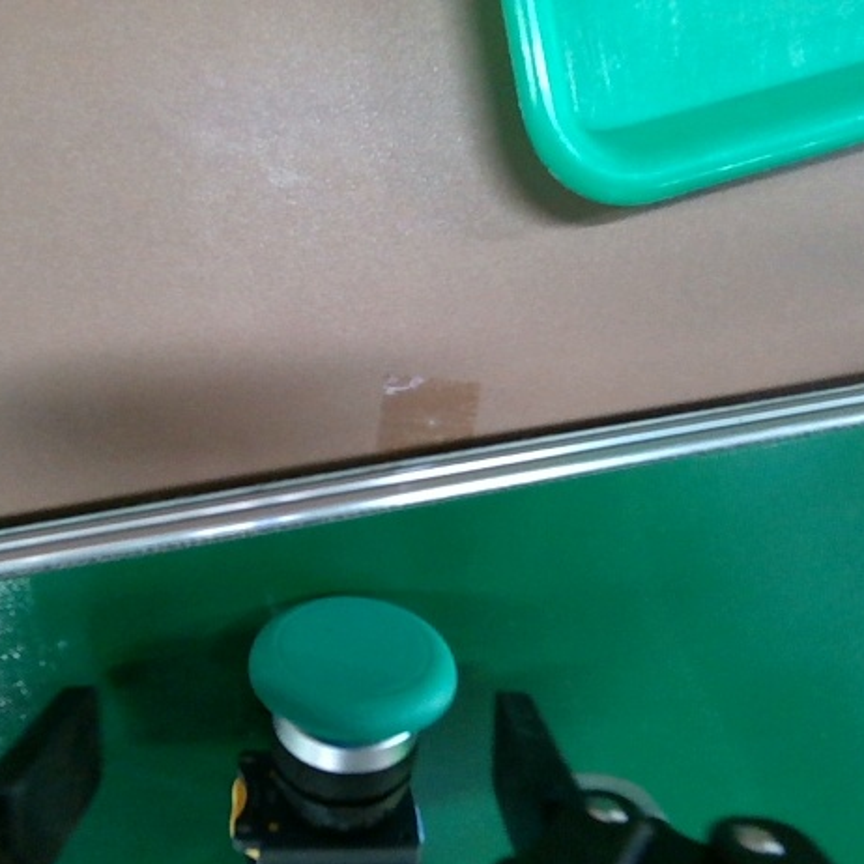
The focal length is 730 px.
If the camera had to dodge the green tray near column 720, row 94, which way should it dodge, left or right?
=> left
With the least rotation, the arm should get the green tray near column 720, row 94 off the edge of the image. Should the camera yaw left or right?
=> left
